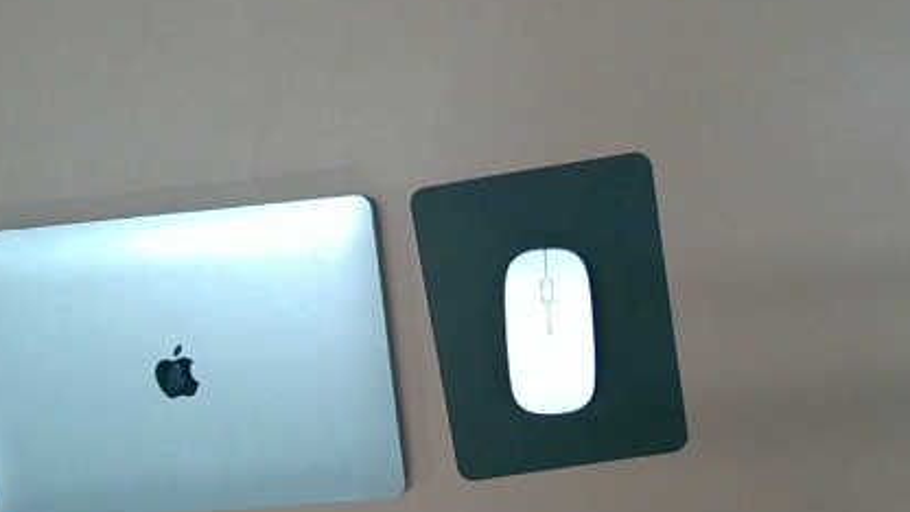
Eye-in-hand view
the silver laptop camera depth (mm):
592
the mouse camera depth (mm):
571
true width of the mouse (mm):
60
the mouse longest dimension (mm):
113
